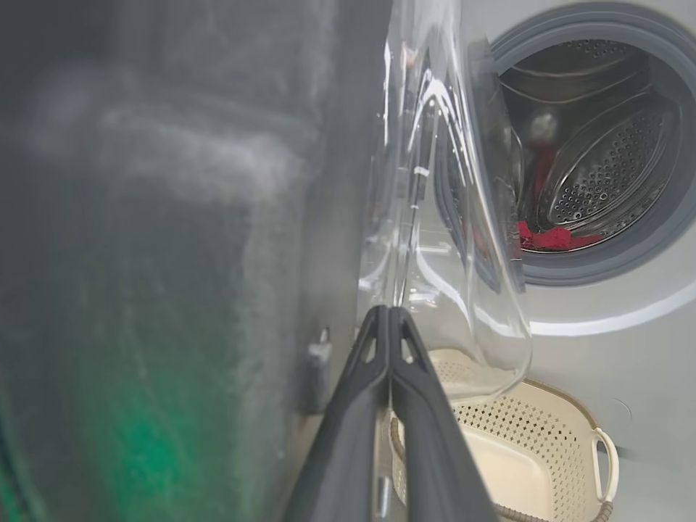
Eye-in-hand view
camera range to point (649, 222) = 16.3 inches
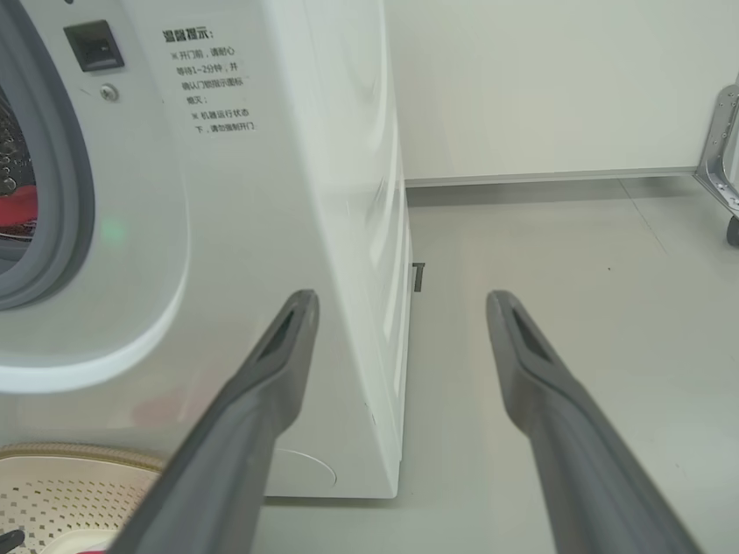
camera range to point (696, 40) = 25.5 inches
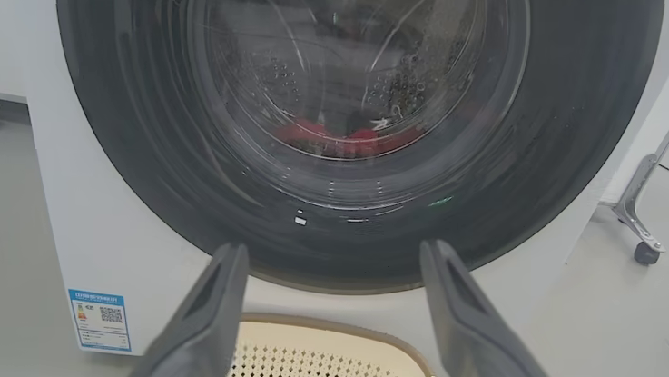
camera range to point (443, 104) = 18.2 inches
